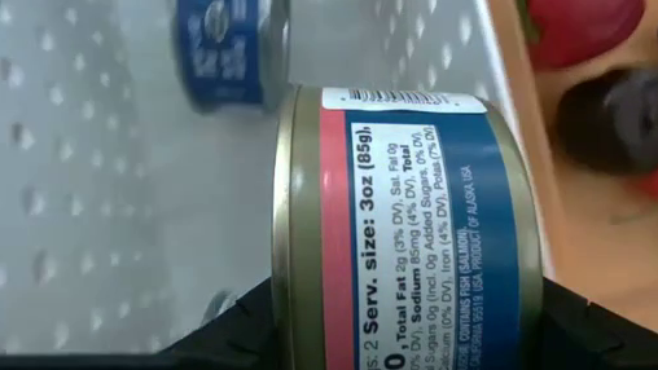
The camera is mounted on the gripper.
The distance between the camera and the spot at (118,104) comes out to 20 centimetres.
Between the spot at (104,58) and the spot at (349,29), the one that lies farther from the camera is the spot at (349,29).
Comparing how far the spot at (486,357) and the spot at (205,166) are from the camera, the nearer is the spot at (486,357).
